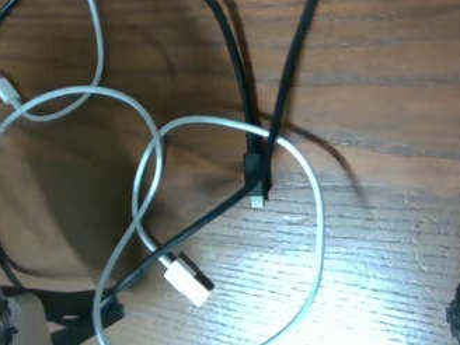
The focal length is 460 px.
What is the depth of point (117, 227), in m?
0.272
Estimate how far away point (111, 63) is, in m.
0.255
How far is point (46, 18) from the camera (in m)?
0.271
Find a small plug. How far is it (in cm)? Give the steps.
Position in the image: (184, 275)
Opposite edges: (166, 259), (208, 296)
Size in the image = sqrt((208 - 166)^2 + (296 - 259)^2) = 56 px
True size: about 3.1 cm
Distance = focal length * true size / size in the image = 460 * 3.1 / 56 = 25.5 cm
